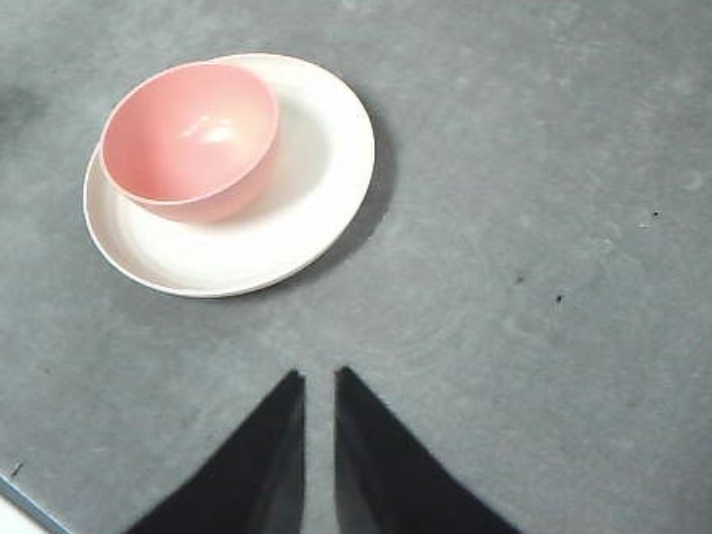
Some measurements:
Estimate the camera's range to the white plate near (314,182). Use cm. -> 48.5 centimeters
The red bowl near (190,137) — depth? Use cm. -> 50.2 centimeters
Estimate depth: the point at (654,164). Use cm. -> 46.7 centimeters
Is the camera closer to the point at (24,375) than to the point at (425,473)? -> no
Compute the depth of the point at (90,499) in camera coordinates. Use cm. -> 41.0 centimeters
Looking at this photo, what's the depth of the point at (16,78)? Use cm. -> 58.3 centimeters
